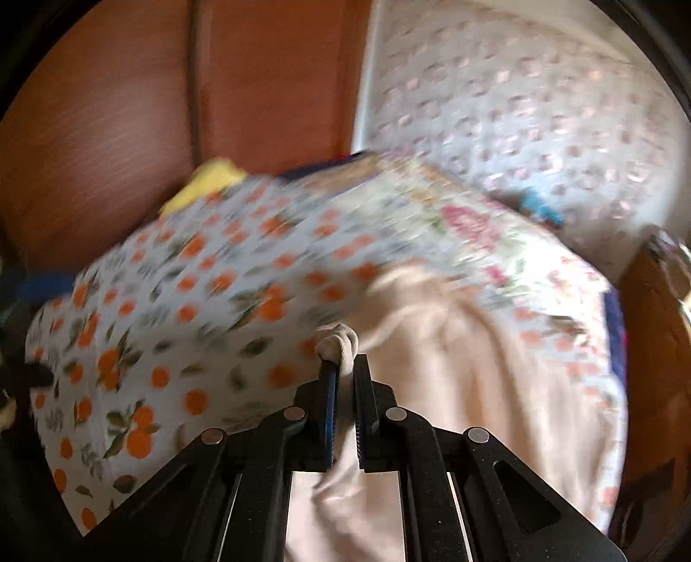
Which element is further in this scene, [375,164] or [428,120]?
[428,120]

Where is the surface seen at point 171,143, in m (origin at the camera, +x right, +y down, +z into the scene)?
(-0.491, -0.431, 0.551)

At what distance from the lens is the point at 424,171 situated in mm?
1188

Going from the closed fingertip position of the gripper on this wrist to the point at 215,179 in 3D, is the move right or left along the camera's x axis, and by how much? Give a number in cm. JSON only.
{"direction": "left", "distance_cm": 30.4}

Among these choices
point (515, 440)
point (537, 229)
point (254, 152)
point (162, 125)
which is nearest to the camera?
point (515, 440)

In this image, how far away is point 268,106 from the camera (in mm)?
720

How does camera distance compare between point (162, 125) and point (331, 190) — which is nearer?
point (162, 125)

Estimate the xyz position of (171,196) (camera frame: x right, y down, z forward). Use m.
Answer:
(-0.525, -0.302, 0.648)

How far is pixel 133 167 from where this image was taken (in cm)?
49.3

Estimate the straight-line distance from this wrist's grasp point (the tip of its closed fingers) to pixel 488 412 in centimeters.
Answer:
12.5

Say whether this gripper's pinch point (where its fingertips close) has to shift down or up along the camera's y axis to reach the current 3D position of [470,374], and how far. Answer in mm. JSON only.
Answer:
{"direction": "down", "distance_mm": 26}

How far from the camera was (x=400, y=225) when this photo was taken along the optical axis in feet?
2.831

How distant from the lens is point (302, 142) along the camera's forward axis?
3.098 feet

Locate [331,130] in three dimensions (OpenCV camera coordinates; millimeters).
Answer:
(-58, -731, 1030)

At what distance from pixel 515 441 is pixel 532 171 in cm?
184.2

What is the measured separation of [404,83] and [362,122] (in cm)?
49.0

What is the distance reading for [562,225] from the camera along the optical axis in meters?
1.241

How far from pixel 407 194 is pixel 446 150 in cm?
93.0

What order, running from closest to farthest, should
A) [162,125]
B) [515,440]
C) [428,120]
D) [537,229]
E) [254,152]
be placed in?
[515,440] < [162,125] < [254,152] < [537,229] < [428,120]

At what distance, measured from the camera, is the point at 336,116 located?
99.7 cm

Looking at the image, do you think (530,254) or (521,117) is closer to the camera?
(530,254)

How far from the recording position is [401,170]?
114.1cm

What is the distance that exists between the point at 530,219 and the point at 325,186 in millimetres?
1257

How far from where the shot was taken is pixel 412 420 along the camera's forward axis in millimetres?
74

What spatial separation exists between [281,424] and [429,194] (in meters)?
1.171

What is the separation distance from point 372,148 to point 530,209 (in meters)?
1.281

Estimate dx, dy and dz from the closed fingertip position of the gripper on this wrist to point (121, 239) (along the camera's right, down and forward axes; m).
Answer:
(-0.647, -0.199, 0.435)
